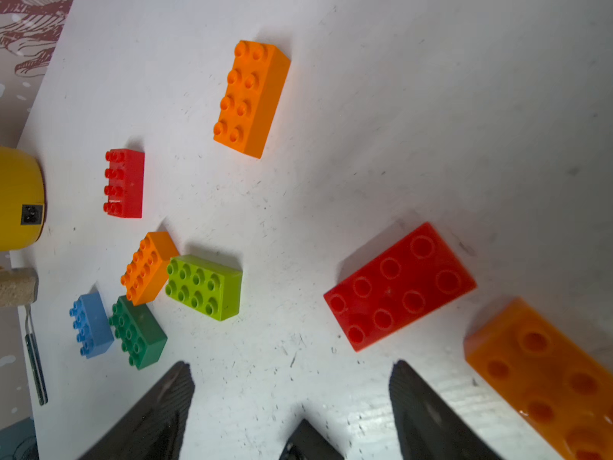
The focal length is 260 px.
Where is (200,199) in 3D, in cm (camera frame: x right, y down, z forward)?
(-9.1, -2.5, 21.6)

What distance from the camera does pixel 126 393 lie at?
28.2 cm

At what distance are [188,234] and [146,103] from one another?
0.461 ft

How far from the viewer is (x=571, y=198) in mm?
111

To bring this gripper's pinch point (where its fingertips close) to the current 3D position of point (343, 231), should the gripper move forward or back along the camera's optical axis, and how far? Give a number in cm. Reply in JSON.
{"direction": "forward", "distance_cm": 6.1}

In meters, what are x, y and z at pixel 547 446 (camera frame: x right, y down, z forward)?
(0.101, 0.085, 0.117)

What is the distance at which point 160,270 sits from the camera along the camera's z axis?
8.73 inches

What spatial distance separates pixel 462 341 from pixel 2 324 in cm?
80.7

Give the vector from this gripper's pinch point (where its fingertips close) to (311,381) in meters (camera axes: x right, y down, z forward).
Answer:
(0.008, 0.042, 0.073)

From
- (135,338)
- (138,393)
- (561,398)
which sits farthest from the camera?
(138,393)

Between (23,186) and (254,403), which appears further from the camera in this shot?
(23,186)

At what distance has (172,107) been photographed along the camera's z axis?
23.3cm

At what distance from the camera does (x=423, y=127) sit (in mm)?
136

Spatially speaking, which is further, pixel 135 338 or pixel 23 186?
pixel 23 186

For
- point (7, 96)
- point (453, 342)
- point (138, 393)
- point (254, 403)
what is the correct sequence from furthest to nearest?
point (7, 96) → point (138, 393) → point (254, 403) → point (453, 342)

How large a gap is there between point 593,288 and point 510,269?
2.6cm

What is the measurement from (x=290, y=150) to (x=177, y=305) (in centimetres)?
17.0

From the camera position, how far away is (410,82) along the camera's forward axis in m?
0.14

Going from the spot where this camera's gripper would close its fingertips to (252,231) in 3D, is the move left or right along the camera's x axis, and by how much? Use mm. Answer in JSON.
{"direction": "left", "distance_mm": 35}

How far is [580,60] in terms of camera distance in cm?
10.9

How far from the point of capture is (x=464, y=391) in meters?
0.13

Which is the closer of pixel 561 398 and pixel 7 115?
pixel 561 398

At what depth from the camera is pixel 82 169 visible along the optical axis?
326 millimetres

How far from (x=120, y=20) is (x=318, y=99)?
28.3 cm

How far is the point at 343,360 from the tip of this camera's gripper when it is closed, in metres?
0.07

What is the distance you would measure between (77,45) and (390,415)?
1.703ft

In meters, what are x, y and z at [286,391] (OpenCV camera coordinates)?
(-0.014, 0.104, 0.178)
